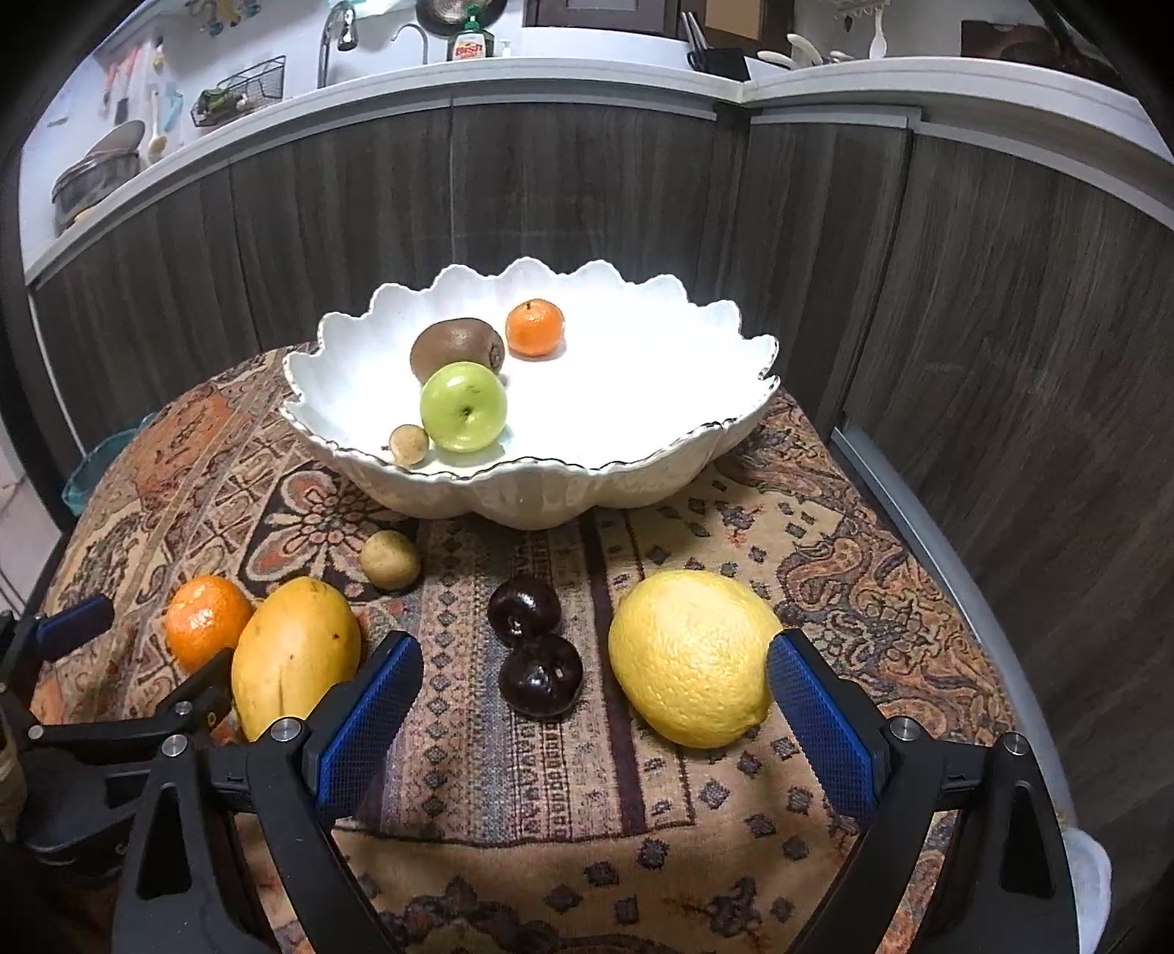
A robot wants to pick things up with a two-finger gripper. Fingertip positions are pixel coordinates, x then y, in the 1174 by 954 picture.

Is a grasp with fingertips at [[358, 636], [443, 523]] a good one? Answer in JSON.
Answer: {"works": true}

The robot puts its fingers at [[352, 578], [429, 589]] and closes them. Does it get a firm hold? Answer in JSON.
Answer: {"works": false, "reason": "blocked"}

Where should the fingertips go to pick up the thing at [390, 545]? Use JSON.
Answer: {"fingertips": [[357, 603], [430, 542]]}

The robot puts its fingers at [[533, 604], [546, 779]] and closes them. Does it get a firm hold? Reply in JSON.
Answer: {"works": false, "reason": "blocked"}

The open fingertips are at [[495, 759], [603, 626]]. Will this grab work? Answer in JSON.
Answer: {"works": true}

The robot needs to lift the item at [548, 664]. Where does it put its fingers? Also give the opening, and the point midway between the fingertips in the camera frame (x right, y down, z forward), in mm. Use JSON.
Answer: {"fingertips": [[473, 690], [613, 673]], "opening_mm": 51, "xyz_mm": [-18, 63, 152]}

